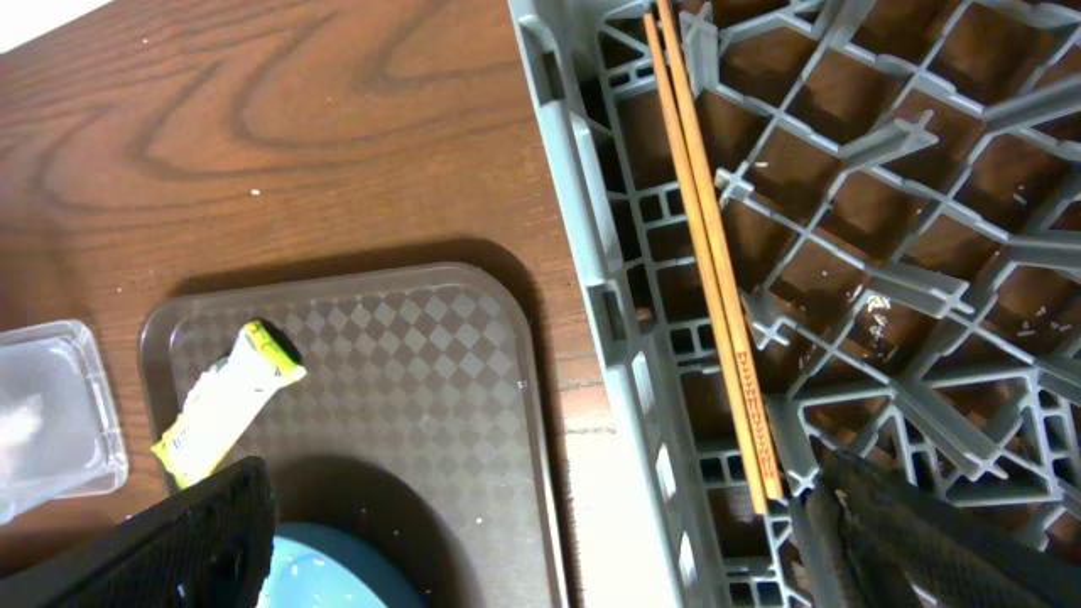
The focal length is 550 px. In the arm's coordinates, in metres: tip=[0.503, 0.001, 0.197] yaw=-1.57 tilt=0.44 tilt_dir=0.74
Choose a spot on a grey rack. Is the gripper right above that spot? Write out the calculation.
Grey rack: at (963, 458)
Where the gripper would land: (628, 366)
Error right in the picture: about 0.108 m
Error up in the picture: about -0.025 m
Picture right, in the arm's axes = (cos(yaw), sin(yaw)) = (cos(-1.57), sin(-1.57)) = (0.001, -1.000)
Picture up, in the arm's axes = (-sin(yaw), cos(yaw)) = (1.000, 0.001)
Move = error right * picture right + error up * picture up = 0.108 * (0.001, -1.000) + (-0.025) * (1.000, 0.001) = (-0.025, -0.108) m
Target = tip + move = (0.503, 0.001) + (-0.025, -0.108) = (0.478, -0.107) m
Length of the move = sqrt((-0.025)^2 + (-0.108)^2) = 0.111 m
Lined up (within 0.02 m)? 0.111 >= 0.02, so no
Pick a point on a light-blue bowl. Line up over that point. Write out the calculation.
Light-blue bowl: at (355, 581)
Where the gripper would land: (628, 366)
Error right in the picture: about -0.158 m
Error up in the picture: about -0.146 m
Picture right, in the arm's axes = (cos(yaw), sin(yaw)) = (cos(-1.57), sin(-1.57)) = (0.001, -1.000)
Picture up, in the arm's axes = (-sin(yaw), cos(yaw)) = (1.000, 0.001)
Move = error right * picture right + error up * picture up = -0.158 * (0.001, -1.000) + (-0.146) * (1.000, 0.001) = (-0.146, 0.158) m
Target = tip + move = (0.503, 0.001) + (-0.146, 0.158) = (0.357, 0.159) m
Length of the move = sqrt((-0.146)^2 + 0.158^2) = 0.215 m
Lined up before moving (within 0.02 m)? 0.215 >= 0.02, so no
